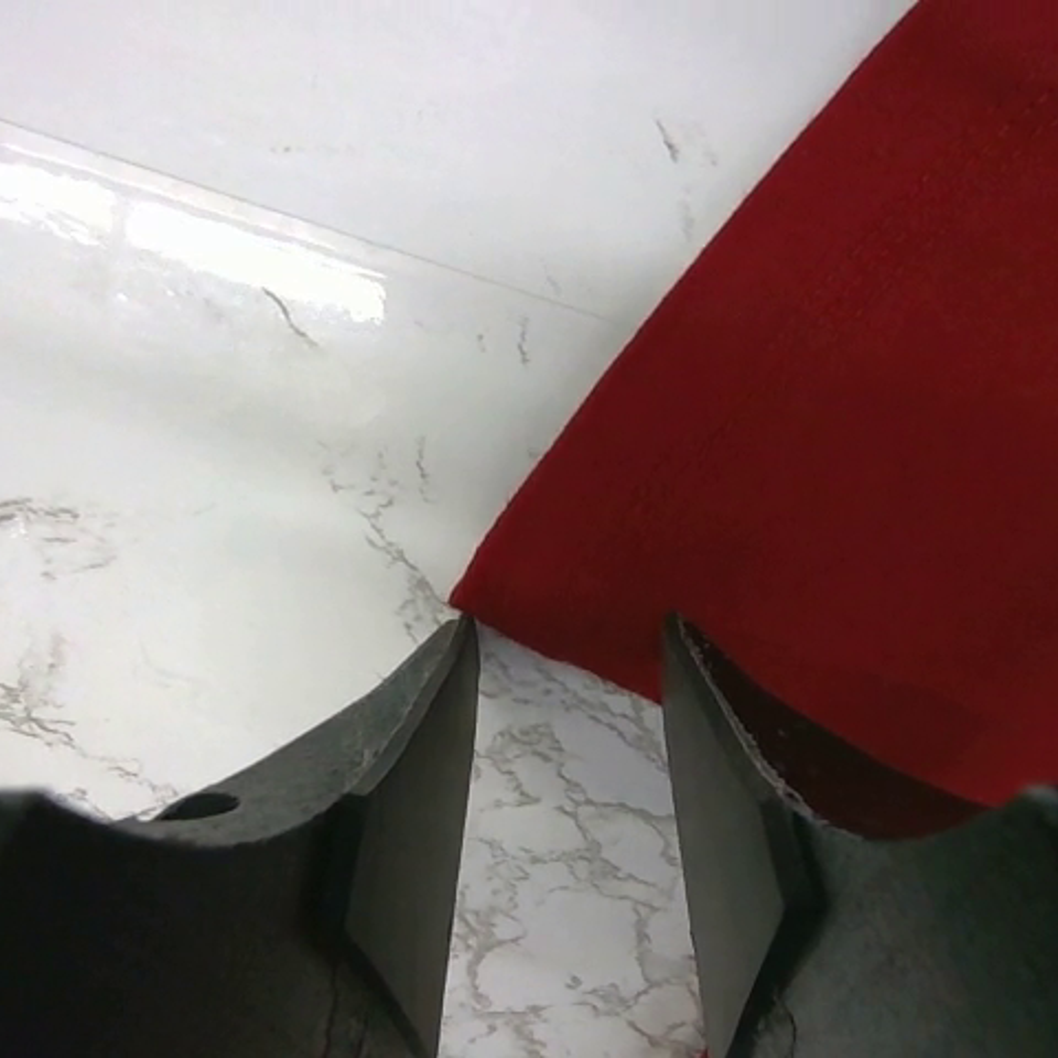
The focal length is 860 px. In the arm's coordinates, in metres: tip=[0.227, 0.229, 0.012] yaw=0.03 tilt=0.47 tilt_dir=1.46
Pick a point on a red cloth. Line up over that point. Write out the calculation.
Red cloth: pixel (942, 439)
Going straight down, the gripper lands at: (566, 643)
Error right in the image ≈ 0.059 m
Error up in the image ≈ 0.037 m
Image right, in the arm's axes = (cos(yaw), sin(yaw)) = (cos(0.03), sin(0.03)) = (1.000, 0.030)
Image up, in the arm's axes = (-sin(yaw), cos(yaw)) = (-0.030, 1.000)
Move = error right × image right + error up × image up = 0.059 × (1.000, 0.030) + 0.037 × (-0.030, 1.000) = (0.058, 0.039) m
New position = tip + move = (0.227, 0.229) + (0.058, 0.039) = (0.285, 0.268) m
Length of the move = √(0.058² + 0.039²) = 0.070 m
Lined up before the move (within 0.02 m)? 0.070 ≥ 0.02, so no
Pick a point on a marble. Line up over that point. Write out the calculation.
Marble: pixel (201, 439)
Going straight down, the gripper lands at: (566, 643)
Error right in the image ≈ -0.057 m
Error up in the image ≈ 0.038 m
Image right, in the arm's axes = (cos(yaw), sin(yaw)) = (cos(0.03), sin(0.03)) = (1.000, 0.030)
Image up, in the arm's axes = (-sin(yaw), cos(yaw)) = (-0.030, 1.000)
Move = error right × image right + error up × image up = -0.057 × (1.000, 0.030) + 0.038 × (-0.030, 1.000) = (-0.058, 0.036) m
New position = tip + move = (0.227, 0.229) + (-0.058, 0.036) = (0.169, 0.265) m
Length of the move = √((-0.058)² + 0.036²) = 0.068 m
Lined up before the move (within 0.02 m)? 0.068 ≥ 0.02, so no
